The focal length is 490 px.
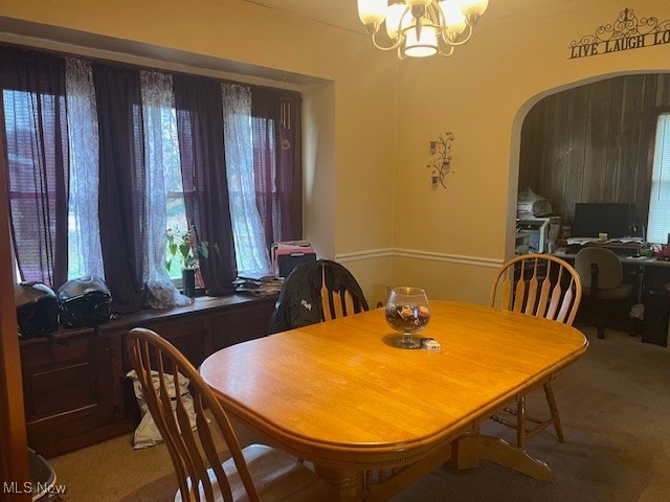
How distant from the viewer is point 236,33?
3.10 meters

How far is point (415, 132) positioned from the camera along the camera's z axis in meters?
3.99

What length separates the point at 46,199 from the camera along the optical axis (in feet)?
8.94

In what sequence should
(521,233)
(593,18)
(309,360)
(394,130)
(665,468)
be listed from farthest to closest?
(521,233)
(394,130)
(593,18)
(665,468)
(309,360)

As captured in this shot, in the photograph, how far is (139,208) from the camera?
10.00 ft

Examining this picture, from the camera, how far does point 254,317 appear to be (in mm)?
3299

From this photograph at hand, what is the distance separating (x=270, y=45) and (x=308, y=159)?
3.09ft

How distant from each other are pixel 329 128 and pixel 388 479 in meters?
2.60

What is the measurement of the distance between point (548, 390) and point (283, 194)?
7.62ft

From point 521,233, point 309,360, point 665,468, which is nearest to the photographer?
point 309,360

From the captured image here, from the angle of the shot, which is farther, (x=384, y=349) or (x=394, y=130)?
(x=394, y=130)

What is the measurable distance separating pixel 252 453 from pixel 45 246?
185cm

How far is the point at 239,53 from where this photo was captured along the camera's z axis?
10.3 feet

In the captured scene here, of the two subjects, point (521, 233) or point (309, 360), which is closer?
point (309, 360)

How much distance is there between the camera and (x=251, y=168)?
3623 mm

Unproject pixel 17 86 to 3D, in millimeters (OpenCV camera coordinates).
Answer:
(-1670, -867, 2578)

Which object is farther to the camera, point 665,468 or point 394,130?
point 394,130

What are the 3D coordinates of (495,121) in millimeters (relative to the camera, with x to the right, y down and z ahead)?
(1149, -925, 3508)

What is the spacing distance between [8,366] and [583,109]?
5855mm

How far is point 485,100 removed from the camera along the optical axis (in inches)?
140

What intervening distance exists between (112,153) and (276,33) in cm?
134

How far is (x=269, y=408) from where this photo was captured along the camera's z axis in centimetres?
135

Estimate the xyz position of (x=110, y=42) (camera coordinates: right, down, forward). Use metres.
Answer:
(-1.25, -1.16, 2.72)
